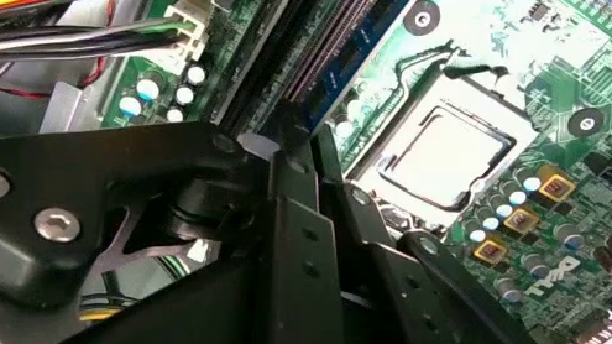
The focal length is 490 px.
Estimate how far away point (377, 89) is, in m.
0.173
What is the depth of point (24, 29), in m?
0.118
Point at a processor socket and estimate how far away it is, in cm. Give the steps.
Location: (448, 146)
Edges: (393, 204), (495, 95)
Size in pixels = √((495 - 393)² + (204 - 95)²) = 149 px
Actual size ≈ 5.5 cm
Depth = focal length · actual size / size in pixels = 490 · 5.5 / 149 = 18.1 cm
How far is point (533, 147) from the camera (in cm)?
18.3
